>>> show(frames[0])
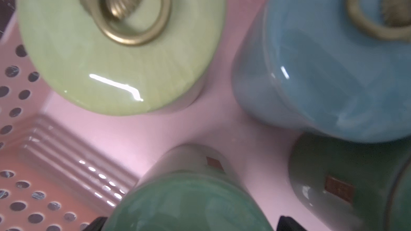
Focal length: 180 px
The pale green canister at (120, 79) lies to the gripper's left.
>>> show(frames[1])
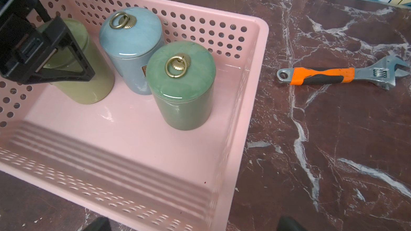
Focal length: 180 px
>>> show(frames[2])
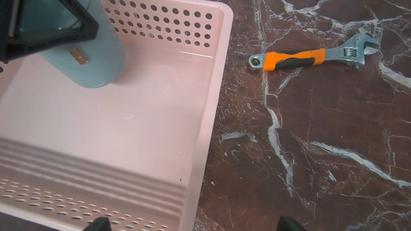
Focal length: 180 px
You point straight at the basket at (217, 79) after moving 2.4 cm right and 4.5 cm up.
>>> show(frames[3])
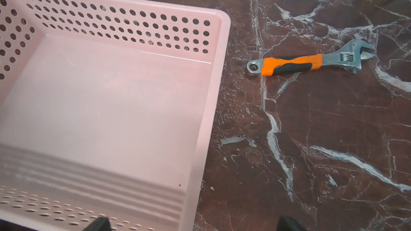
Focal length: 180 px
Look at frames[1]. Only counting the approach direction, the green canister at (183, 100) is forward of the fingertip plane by 11.6 cm.
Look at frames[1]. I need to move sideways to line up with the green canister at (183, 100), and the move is 1.2 cm left.
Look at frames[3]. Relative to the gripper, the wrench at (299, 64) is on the right.
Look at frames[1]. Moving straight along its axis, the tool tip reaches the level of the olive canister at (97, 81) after 19.8 cm.
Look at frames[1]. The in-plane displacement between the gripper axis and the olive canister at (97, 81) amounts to 14.3 cm left and 2.4 cm up.
